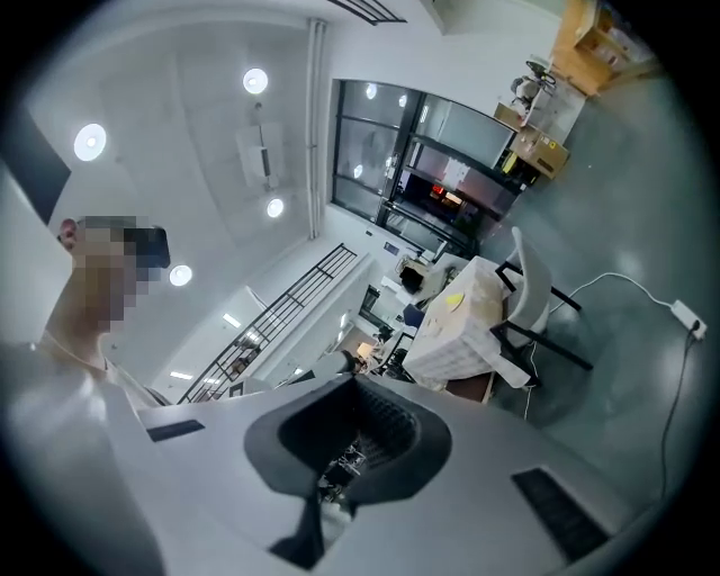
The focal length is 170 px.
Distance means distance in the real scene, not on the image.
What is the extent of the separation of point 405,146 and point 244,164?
3.438 metres

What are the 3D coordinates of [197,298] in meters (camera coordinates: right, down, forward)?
(-4.104, 0.219, 3.482)

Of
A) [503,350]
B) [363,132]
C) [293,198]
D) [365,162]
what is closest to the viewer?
[503,350]

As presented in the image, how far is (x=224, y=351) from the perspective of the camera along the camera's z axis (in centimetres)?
341.2

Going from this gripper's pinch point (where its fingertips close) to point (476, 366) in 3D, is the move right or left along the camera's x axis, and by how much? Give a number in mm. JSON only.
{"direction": "right", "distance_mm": 623}

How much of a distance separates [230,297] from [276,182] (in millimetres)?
3427

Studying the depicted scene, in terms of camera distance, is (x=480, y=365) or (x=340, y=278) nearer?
(x=480, y=365)

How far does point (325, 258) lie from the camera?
16.896 ft

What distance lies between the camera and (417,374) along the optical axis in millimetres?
1138

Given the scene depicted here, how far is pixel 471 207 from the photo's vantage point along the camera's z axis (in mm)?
3044

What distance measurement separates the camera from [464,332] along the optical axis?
66.9 centimetres

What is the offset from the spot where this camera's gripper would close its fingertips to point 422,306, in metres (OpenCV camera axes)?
(1.453, 0.304, 3.454)

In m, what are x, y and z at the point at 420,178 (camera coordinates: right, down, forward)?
(1.432, -2.497, 3.276)

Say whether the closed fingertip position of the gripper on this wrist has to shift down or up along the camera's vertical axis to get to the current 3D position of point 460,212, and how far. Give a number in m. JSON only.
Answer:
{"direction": "up", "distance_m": 1.801}

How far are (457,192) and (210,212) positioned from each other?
17.565 ft

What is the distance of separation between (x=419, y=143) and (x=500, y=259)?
271.8 cm

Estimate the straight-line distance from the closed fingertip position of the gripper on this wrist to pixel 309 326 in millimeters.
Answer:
4044

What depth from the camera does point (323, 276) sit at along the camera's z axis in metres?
4.910

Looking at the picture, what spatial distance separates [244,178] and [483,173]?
5052 mm

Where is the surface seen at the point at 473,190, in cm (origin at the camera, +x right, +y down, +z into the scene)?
(236.1, -200.9, 275.7)

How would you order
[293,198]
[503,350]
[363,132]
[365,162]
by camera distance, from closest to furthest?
1. [503,350]
2. [363,132]
3. [365,162]
4. [293,198]

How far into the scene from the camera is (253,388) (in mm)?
177

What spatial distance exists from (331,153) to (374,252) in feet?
9.884

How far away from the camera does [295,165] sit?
12.613 feet

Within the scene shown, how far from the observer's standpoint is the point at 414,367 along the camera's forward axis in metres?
1.103

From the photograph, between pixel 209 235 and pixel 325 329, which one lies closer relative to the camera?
pixel 209 235

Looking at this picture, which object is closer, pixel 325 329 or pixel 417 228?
pixel 417 228
